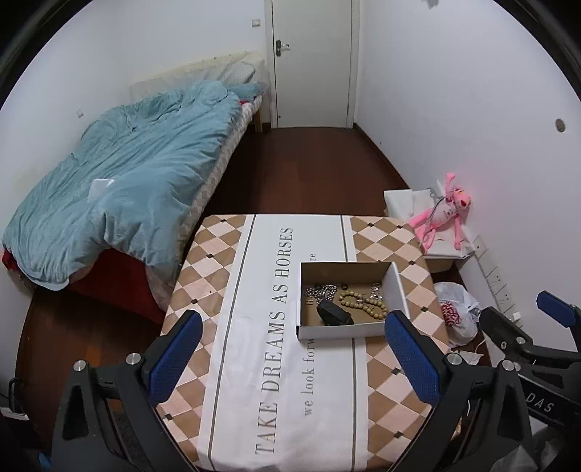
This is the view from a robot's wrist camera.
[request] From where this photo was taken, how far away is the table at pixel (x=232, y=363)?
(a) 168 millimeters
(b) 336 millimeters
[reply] (b) 336 millimeters
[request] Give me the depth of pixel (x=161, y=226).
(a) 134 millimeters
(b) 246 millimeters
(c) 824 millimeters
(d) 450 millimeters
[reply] (d) 450 millimeters
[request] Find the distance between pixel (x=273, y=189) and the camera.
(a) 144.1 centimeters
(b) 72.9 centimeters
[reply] (a) 144.1 centimeters
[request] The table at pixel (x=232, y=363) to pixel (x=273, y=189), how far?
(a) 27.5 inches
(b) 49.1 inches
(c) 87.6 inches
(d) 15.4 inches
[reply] (b) 49.1 inches
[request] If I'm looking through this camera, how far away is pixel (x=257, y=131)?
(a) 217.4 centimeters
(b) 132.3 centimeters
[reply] (a) 217.4 centimeters
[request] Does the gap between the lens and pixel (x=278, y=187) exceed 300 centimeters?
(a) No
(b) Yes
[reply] (a) No
